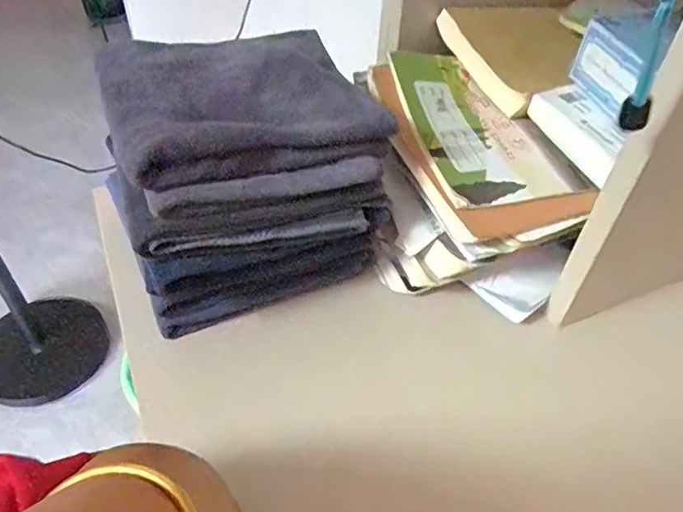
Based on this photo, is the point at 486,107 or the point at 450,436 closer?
the point at 450,436

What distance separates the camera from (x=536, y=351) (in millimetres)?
414

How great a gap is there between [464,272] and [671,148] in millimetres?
231

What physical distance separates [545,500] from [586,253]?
0.175m

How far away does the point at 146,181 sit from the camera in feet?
1.007

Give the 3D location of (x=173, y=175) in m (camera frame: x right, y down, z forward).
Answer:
(-0.100, -0.048, 0.312)

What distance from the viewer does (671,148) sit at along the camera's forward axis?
0.473 meters

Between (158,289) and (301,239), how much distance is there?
0.335ft

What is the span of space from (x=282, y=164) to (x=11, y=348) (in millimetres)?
1213

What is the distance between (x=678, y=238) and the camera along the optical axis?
490 millimetres

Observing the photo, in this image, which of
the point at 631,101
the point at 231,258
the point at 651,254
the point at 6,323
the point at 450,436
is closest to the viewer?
the point at 631,101

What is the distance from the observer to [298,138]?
0.345 m

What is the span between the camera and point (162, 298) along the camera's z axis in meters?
0.357

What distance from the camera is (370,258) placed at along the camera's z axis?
42.0 centimetres

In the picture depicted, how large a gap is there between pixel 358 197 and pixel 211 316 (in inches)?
5.45

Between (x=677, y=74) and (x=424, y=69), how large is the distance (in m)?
0.223

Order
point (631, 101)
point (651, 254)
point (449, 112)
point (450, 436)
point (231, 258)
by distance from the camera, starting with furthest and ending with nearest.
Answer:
1. point (651, 254)
2. point (449, 112)
3. point (450, 436)
4. point (231, 258)
5. point (631, 101)

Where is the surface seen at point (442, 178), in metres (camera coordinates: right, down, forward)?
(0.072, -0.056, 0.389)

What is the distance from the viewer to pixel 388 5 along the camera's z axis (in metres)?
0.491

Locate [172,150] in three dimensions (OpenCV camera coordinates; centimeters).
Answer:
(-10.0, -6.2, 30.9)

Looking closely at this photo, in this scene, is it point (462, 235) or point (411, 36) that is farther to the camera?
point (411, 36)

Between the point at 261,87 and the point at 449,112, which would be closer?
the point at 261,87

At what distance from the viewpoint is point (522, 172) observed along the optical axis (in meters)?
0.401
